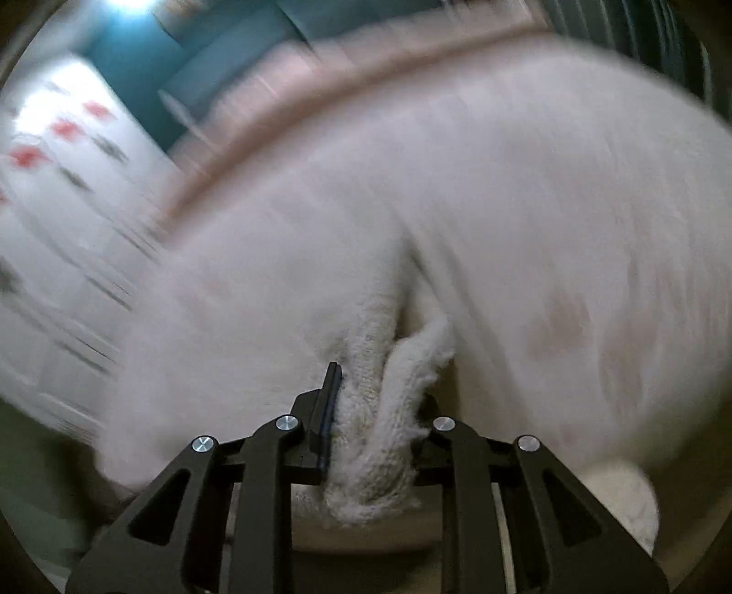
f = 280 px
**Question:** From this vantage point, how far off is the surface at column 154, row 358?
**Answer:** 47.4 cm

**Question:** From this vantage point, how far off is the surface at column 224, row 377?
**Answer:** 32.3 cm

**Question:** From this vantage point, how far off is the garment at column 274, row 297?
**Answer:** 36.1 cm

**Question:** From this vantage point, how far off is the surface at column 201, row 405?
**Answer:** 31.8 cm

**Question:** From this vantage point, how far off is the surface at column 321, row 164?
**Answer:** 54.9 cm

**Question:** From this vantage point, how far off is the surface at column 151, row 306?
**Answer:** 65.6 cm

